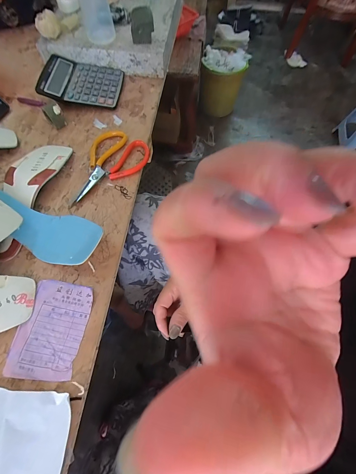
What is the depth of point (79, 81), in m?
0.51
